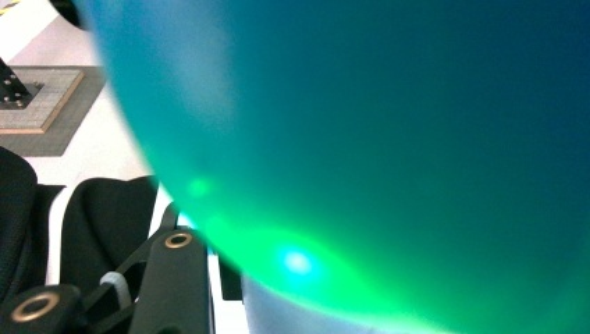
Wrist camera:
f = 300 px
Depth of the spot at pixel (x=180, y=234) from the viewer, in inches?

Close to 3.1 in.

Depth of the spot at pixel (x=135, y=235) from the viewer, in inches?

Close to 11.8 in.

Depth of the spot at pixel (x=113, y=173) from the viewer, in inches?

Close to 42.8 in.

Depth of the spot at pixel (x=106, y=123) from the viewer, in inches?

Close to 50.1 in.

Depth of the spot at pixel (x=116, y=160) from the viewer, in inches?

Close to 44.5 in.

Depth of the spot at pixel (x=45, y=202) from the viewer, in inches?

Close to 12.2 in.

